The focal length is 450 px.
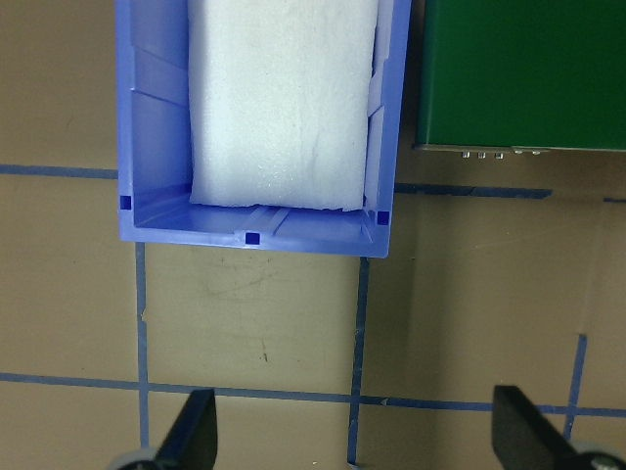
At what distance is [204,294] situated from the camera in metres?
0.492

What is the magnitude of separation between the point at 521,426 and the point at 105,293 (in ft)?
1.538

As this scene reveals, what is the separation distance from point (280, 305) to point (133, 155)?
0.229 m

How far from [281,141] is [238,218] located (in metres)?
0.088

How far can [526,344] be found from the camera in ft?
1.612

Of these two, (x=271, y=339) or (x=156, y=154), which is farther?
(x=271, y=339)

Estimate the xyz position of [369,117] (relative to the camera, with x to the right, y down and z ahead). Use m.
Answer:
(0.049, -0.109, 0.418)

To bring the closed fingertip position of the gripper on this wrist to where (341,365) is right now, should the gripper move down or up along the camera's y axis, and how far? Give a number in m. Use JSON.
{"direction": "down", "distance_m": 0.085}

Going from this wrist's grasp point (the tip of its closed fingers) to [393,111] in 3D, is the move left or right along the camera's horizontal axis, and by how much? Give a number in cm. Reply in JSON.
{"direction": "right", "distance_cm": 4.2}

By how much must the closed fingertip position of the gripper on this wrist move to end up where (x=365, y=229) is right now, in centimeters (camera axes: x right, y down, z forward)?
(2.9, -6.3, 21.5)

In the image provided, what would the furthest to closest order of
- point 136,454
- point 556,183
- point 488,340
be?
point 136,454 → point 488,340 → point 556,183

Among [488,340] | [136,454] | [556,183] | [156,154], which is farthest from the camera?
[136,454]

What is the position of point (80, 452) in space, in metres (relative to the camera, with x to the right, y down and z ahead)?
(-0.277, 0.255, 0.534)

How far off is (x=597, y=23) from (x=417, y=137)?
166mm

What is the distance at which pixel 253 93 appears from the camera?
41.9 cm

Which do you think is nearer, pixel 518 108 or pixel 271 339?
pixel 518 108

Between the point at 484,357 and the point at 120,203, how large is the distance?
39.8cm

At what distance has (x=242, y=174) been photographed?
1.418ft

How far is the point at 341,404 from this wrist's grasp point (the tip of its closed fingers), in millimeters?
375

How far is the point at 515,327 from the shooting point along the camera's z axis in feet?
1.601

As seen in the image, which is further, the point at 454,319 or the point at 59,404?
the point at 59,404

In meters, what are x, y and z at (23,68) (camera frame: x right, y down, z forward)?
(-0.293, -0.170, 0.454)

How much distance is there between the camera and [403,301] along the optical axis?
0.486 meters

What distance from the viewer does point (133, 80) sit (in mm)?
323

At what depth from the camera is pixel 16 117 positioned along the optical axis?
0.463m

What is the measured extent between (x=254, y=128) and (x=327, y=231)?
0.435ft

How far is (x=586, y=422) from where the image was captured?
1.661ft
